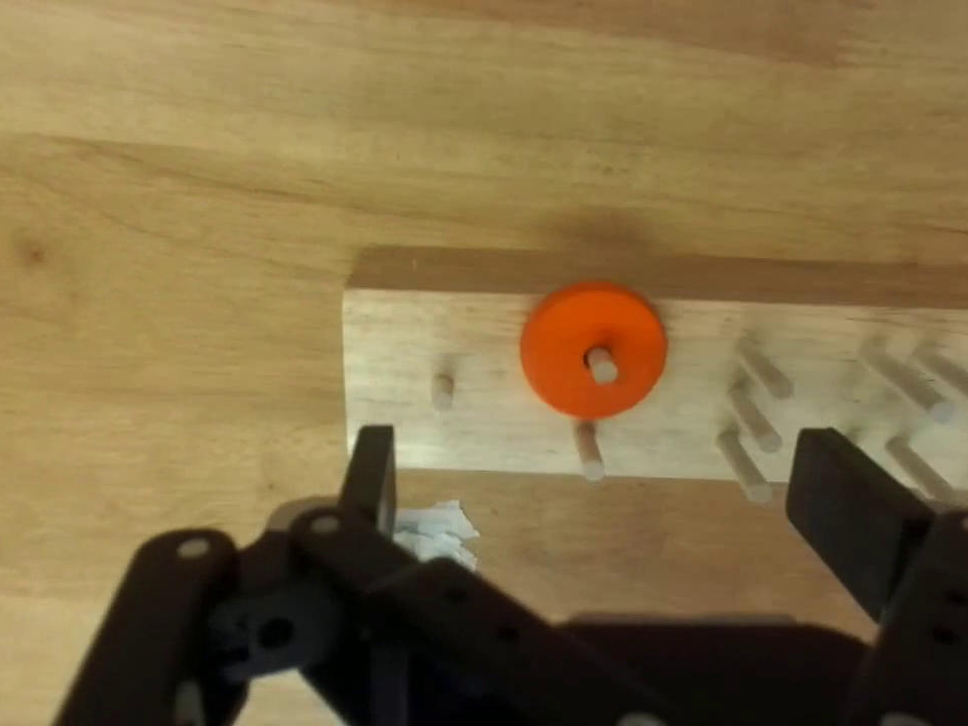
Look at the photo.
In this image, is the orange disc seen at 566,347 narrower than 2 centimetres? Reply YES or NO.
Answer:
NO
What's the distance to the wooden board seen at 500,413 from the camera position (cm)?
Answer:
20.8 centimetres or so.
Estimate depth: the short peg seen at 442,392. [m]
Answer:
0.201 metres from the camera.
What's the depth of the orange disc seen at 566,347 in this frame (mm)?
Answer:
Its depth is about 185 millimetres.
